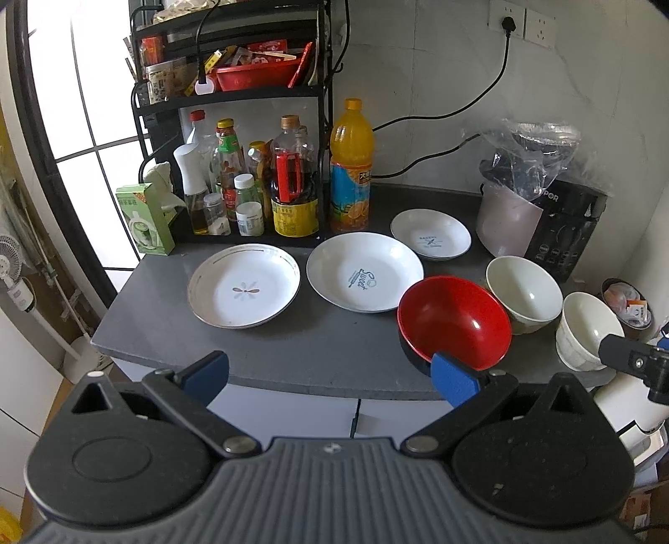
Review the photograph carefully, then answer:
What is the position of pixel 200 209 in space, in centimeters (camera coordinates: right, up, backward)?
(-27.8, 14.6, -60.9)

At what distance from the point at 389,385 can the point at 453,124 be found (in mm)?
579

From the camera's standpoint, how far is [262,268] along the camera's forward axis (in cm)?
57.4

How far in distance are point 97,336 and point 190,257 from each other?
261 millimetres

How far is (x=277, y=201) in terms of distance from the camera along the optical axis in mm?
575

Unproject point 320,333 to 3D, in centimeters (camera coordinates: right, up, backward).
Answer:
(-1.7, -8.6, -48.5)

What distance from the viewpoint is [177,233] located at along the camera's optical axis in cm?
66.2

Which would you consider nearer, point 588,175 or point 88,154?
point 588,175

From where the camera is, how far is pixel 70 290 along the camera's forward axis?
1145mm

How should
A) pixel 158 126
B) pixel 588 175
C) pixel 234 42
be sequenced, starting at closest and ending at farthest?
pixel 588 175 < pixel 234 42 < pixel 158 126

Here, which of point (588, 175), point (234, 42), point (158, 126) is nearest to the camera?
point (588, 175)

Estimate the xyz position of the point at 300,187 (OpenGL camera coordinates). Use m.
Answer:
(-0.057, 0.171, -0.564)

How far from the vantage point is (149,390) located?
0.251 feet

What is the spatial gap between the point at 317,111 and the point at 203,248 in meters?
0.398

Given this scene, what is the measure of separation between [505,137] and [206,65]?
1.942 ft

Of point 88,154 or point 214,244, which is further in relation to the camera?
point 88,154

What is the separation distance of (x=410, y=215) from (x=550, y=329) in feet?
1.291

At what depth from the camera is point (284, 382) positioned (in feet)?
1.390

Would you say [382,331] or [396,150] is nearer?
[382,331]

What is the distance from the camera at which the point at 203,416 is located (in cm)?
6.8

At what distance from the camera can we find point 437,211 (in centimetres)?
68.4

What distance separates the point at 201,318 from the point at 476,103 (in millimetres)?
714

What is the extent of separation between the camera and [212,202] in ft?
1.936
